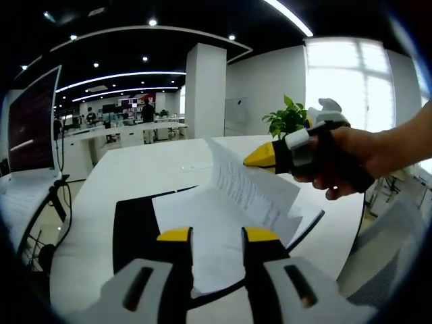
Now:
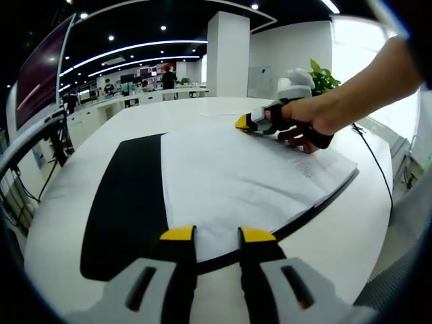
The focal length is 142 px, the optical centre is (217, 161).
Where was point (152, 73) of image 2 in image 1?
[133, 104]
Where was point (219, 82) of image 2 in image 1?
[197, 117]
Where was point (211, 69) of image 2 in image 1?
[189, 103]
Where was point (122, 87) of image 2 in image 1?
[104, 117]
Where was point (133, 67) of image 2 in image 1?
[115, 96]
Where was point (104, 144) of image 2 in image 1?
[101, 201]
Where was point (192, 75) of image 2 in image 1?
[171, 106]
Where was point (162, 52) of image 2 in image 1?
[142, 82]
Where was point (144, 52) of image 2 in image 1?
[125, 82]
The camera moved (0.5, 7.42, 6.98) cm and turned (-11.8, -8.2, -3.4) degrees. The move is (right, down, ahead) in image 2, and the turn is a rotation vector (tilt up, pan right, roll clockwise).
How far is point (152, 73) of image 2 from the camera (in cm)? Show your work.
In image 1: (133, 104)
Lens distortion: too large to triangulate
Estimated depth ≈ 377.0 cm
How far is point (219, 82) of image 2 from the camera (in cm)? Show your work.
In image 1: (197, 117)
Lens distortion: too large to triangulate
Estimated depth ≈ 247.4 cm
